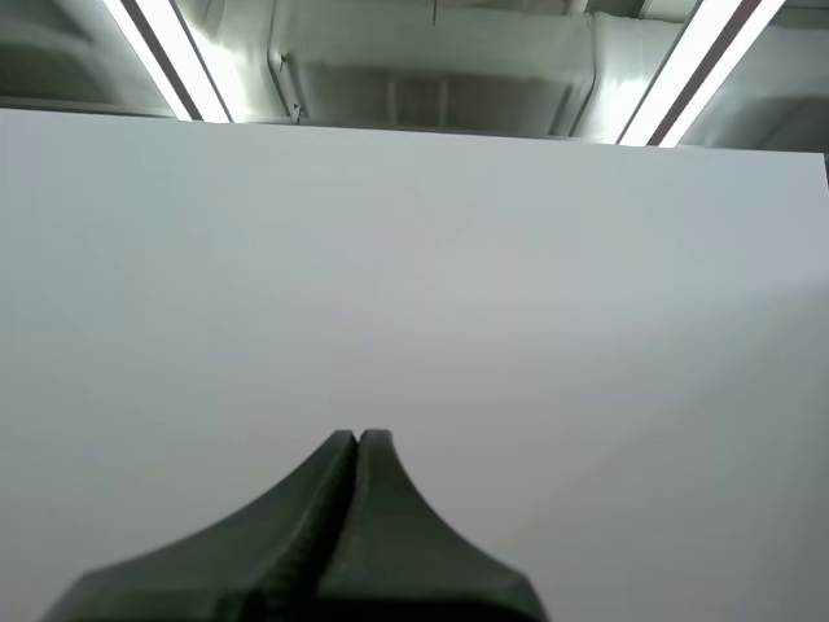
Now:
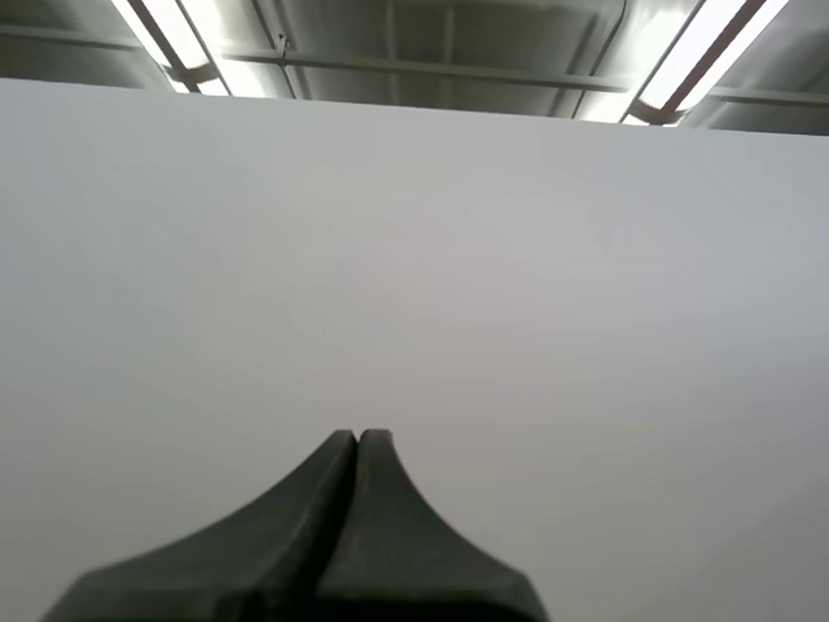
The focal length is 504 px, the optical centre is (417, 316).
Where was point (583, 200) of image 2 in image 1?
[535, 188]
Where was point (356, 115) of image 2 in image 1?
[379, 135]
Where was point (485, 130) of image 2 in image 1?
[466, 144]
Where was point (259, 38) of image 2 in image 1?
[277, 107]
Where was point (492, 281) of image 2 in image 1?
[474, 242]
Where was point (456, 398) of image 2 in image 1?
[450, 321]
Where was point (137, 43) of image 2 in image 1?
[170, 112]
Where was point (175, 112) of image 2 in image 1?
[254, 134]
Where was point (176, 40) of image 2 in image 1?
[205, 109]
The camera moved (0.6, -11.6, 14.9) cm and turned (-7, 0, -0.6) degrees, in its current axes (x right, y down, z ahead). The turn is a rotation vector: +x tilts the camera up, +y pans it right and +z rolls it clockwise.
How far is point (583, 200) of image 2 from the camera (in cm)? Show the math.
Same point in image 1: (535, 188)
Lens distortion: small
Without the rotation = (535, 188) rotated by (7, 0, 0.6) degrees = (541, 121)
Disparity in y = 121 - 200 = -79 px
Pixels from centre = 121 - 316 = -195 px
Depth = (focal length · move down - pixels from centre · move ahead) / disparity = (504 · (-11.6) - (-195) · 14.9) / (-79) = (-5846.4 - (-2905.5)) / (-79) = -2940.9 / (-79) = 37.2 cm
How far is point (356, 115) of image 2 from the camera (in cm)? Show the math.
Same point in image 1: (379, 135)
Lens distortion: small
Without the rotation = (379, 135) rotated by (7, 0, 0.6) degrees = (379, 61)
Disparity in y = 61 - 115 = -54 px
Pixels from centre = 61 - 316 = -255 px
Depth = (focal length · move down - pixels from centre · move ahead) / disparity = (504 · (-11.6) - (-255) · 14.9) / (-54) = (-5846.4 - (-3799.5)) / (-54) = -2046.9 / (-54) = 37.9 cm
